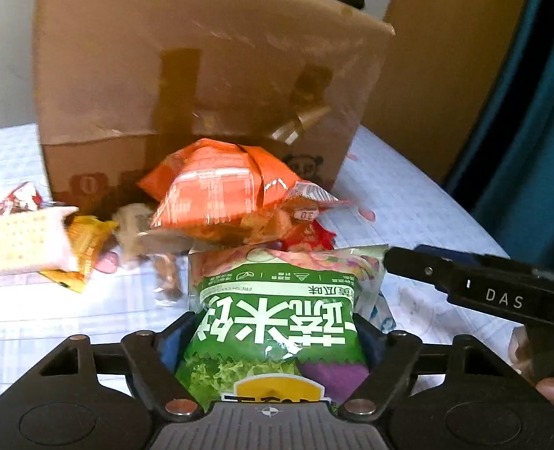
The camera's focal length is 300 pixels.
Q1. Can you see a large orange snack bag? Format: JSON
A1. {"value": true}

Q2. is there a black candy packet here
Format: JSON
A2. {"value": false}

Q3. Is there a green snack bag in view? Format: JSON
A3. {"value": true}

Q4. Point to a cardboard box. Format: JSON
A4. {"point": [196, 72]}

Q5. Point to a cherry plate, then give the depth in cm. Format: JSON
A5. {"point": null, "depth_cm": null}

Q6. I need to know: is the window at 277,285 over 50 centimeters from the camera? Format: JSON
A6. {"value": null}

Q7. Where in the image do you see a yellow packet, and how far from the camera (in cm)? Format: JSON
A7. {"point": [86, 243], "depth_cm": 20.7}

